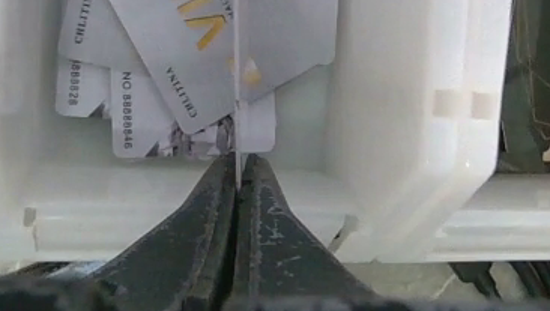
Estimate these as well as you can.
Distance of the spot at pixel <155, 184> from the lens?
About 200 mm

From the camera's point of view, is the spot at pixel <221, 233> or the spot at pixel <344, 102> farther away?
The spot at pixel <344, 102>

Need depth of the spot at pixel <280, 44> from the camera.
About 214 mm

Quick one: depth of the spot at pixel <414, 209>?
About 184 mm

Find the distance between the spot at pixel <340, 215> and the spot at pixel <84, 27>.
About 99 mm

how far between the spot at pixel <344, 102> and the spot at pixel <414, 209>
About 49 mm

Quick check: how far is the spot at pixel <221, 233> from the spot at pixel <280, 44>?
About 127 mm

